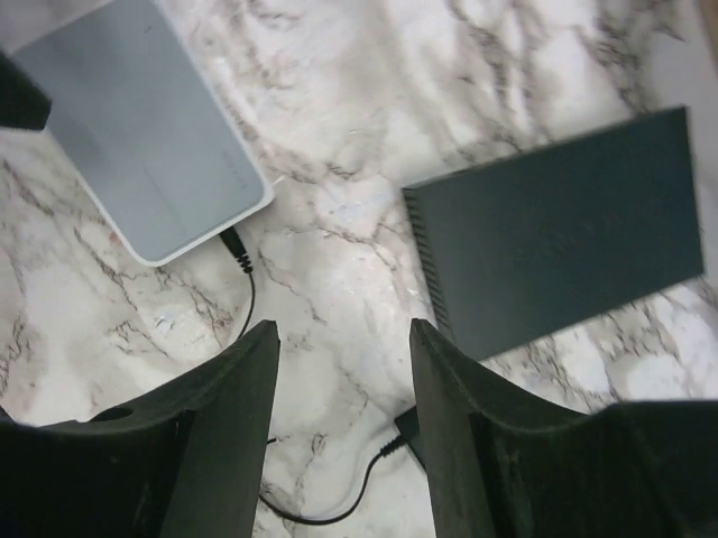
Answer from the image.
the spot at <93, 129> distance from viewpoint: 183 mm
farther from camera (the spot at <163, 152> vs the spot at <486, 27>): The spot at <486, 27>
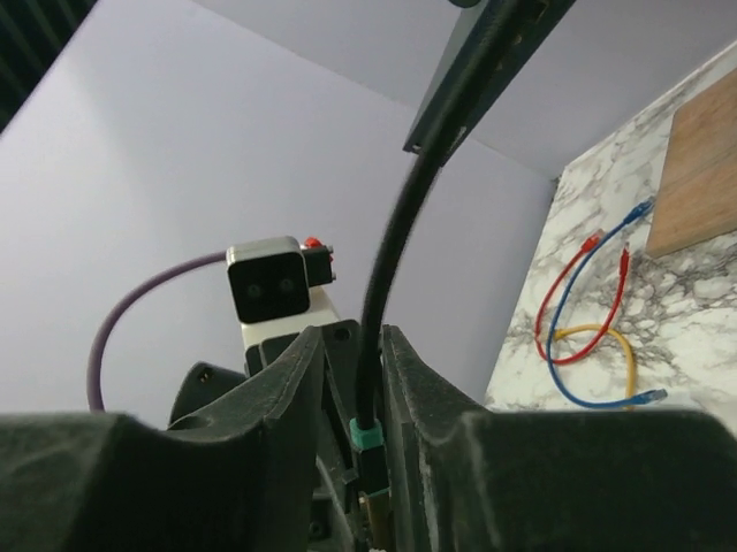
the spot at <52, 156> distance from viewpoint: 754 mm
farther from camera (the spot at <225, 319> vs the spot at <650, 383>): The spot at <225, 319>
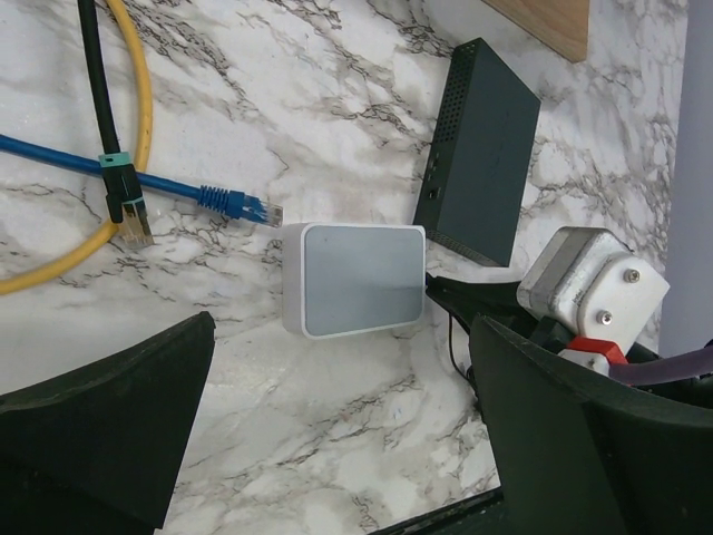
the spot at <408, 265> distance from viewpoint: 301 mm
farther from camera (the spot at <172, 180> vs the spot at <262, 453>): The spot at <262, 453>
